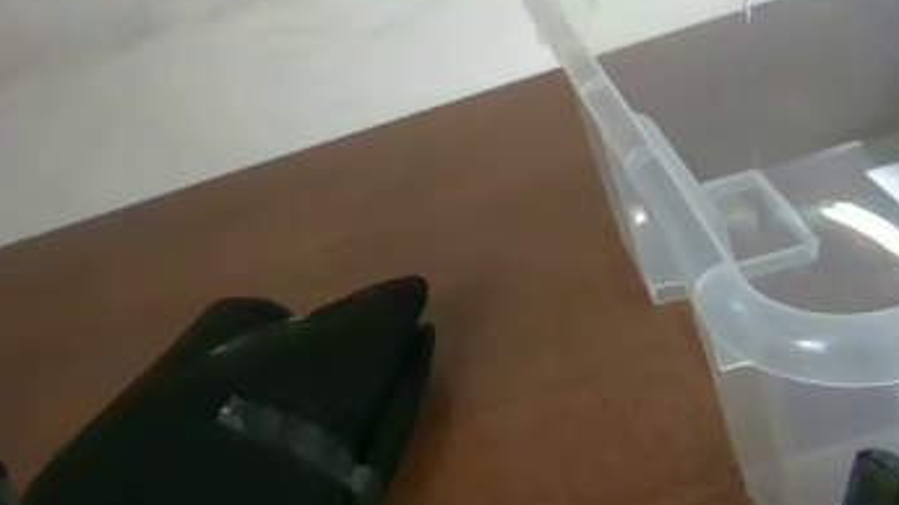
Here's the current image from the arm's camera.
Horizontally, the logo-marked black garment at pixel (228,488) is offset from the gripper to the left.
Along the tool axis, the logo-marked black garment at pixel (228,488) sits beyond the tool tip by 13.5 cm.
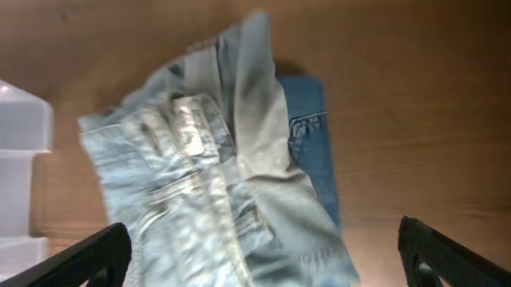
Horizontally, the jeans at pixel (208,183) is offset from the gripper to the left.
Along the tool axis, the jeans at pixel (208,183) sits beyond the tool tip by 11.3 cm.
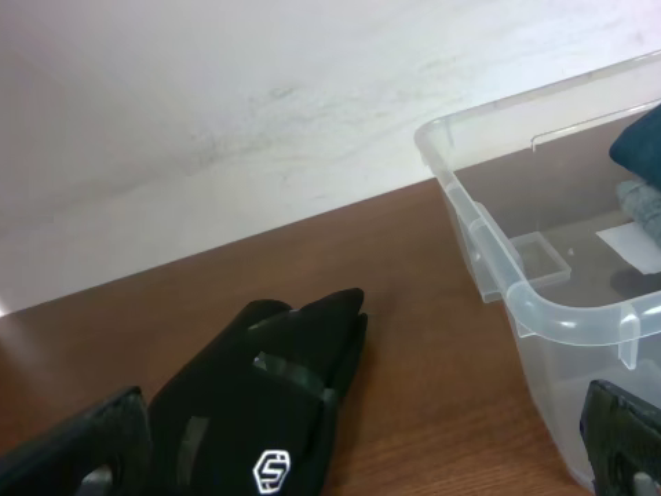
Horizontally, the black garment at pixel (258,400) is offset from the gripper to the left.
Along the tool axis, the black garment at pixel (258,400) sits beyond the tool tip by 13.5 cm.
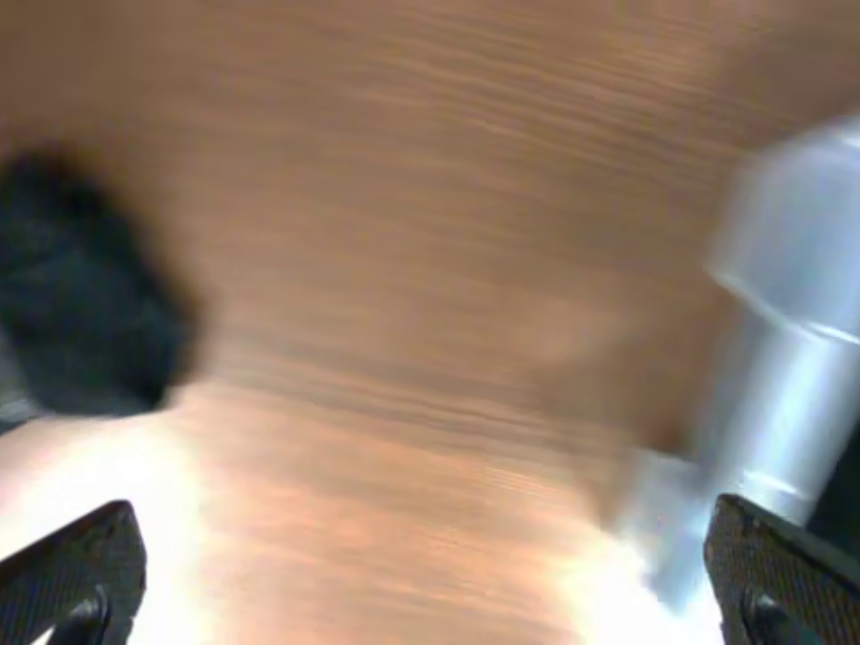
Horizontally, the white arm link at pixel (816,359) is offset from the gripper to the right.
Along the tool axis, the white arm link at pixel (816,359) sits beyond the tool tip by 19.9 cm.
